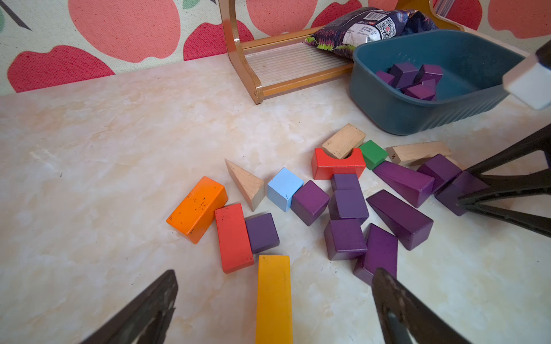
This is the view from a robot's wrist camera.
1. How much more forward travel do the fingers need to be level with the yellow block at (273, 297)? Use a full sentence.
The remaining forward travel before the fingers are even with the yellow block at (273, 297) is 3.7 centimetres.
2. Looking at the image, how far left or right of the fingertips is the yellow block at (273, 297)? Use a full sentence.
With respect to the gripper tips, the lateral displacement of the yellow block at (273, 297) is 0.1 centimetres to the right.
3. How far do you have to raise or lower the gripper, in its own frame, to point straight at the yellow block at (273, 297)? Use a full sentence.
On the wrist cam picture, the yellow block at (273, 297) is away from where the fingers aim, vertically, by 7.8 centimetres down.
